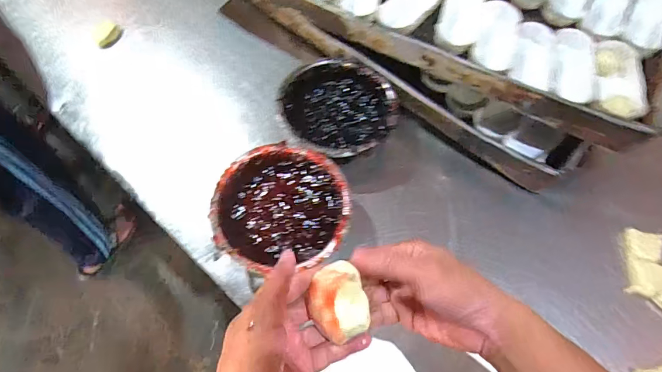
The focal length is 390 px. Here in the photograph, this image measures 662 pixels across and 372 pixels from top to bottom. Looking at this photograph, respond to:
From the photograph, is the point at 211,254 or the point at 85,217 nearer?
the point at 211,254

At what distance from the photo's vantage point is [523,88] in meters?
0.540

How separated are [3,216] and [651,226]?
187.3 centimetres

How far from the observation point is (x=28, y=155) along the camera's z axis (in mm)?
1057

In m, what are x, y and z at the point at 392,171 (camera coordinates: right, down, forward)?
(0.098, -0.023, 0.618)

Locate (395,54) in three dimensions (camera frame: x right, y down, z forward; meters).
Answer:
(0.102, -0.209, 0.618)

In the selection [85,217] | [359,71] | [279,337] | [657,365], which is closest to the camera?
[279,337]

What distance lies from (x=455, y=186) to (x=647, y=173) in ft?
0.965

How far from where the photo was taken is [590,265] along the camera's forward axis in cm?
54.1

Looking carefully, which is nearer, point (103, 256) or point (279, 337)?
point (279, 337)

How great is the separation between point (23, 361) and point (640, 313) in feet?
5.417

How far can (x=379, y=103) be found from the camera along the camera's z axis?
63.6cm

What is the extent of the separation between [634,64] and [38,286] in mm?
1764

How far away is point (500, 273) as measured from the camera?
1.780ft

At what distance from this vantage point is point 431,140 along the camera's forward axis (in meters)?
0.631

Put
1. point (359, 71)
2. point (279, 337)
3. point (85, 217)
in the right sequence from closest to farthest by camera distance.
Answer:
point (279, 337) < point (359, 71) < point (85, 217)

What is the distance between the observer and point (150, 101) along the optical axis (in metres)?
0.676

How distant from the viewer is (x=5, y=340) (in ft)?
4.267

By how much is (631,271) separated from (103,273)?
4.718 feet

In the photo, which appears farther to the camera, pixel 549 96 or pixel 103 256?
pixel 103 256

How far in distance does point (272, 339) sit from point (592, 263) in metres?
0.488

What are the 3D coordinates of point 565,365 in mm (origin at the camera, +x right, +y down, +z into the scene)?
(177, 135, 293)

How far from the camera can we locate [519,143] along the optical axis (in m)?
0.622
